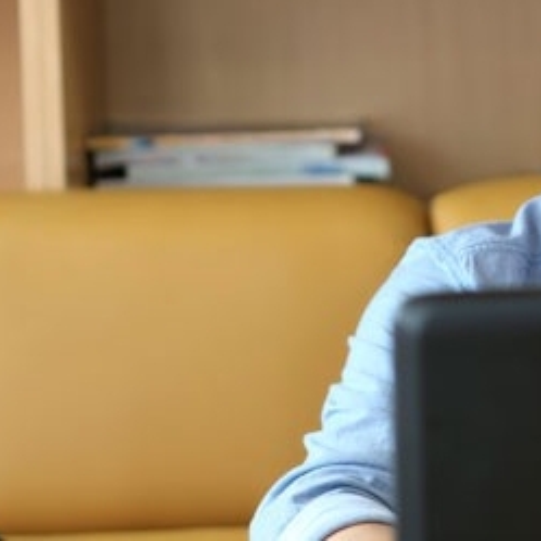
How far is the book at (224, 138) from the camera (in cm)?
241.2
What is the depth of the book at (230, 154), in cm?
240.2
